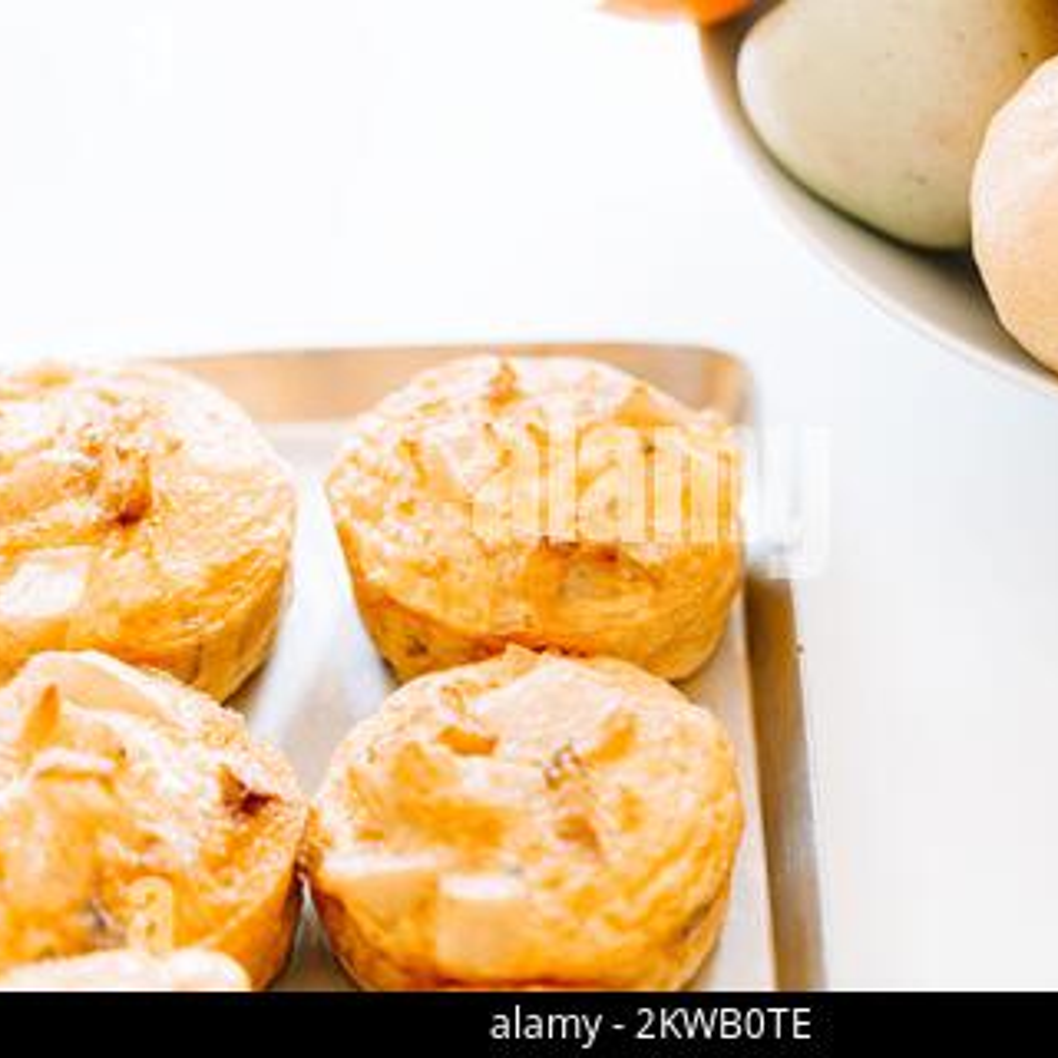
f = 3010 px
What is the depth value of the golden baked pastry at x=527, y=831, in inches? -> 20.9 in.
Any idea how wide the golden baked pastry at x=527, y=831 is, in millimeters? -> 78 mm.
